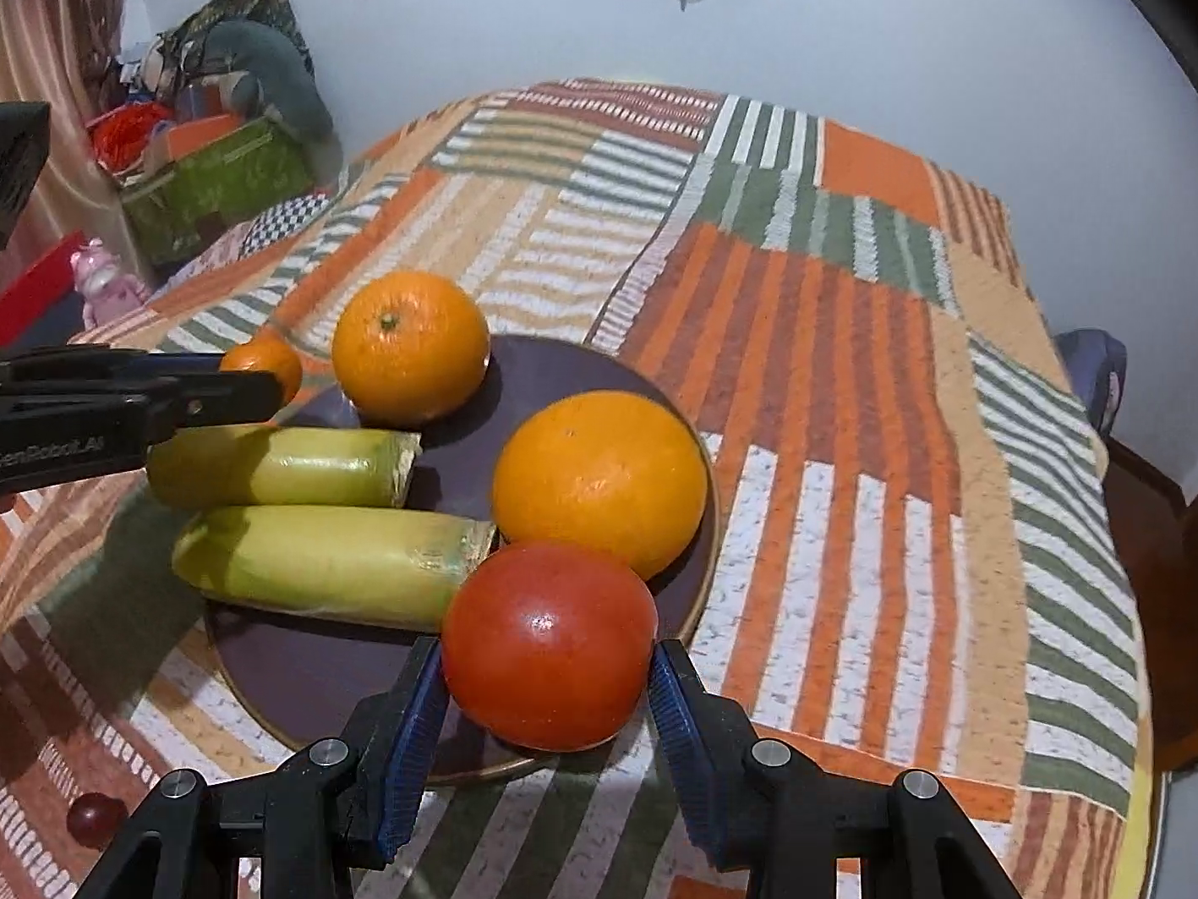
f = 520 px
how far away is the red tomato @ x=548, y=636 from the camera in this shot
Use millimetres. Roughly 100 millimetres.
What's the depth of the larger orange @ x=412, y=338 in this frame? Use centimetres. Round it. Roughly 18 centimetres.
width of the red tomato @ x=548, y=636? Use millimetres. Close to 44 millimetres.
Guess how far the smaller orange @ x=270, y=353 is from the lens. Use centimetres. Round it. 17 centimetres or so.
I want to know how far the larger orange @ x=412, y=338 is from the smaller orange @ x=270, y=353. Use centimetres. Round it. The distance is about 5 centimetres.
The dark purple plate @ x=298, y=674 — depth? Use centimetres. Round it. 15 centimetres from the camera.
